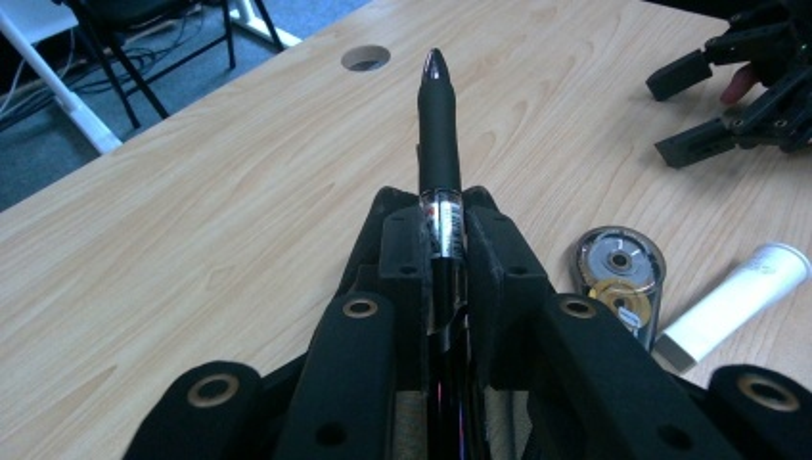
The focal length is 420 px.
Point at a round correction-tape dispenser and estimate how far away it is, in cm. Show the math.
Pixel: (619, 275)
Endpoints: (582, 237), (659, 305)
Size in pixels = √((659 − 582)² + (305 − 237)²) = 103 px
True size ≈ 5.4 cm
Distance from the camera = focal length × true size / size in pixels = 420 × 5.4 / 103 = 22.0 cm
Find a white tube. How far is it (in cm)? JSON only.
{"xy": [734, 299], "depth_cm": 20.6}
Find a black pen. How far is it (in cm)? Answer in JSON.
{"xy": [437, 125], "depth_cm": 13.5}
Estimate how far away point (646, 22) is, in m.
0.413
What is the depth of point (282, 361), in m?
0.231
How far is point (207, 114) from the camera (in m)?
0.382
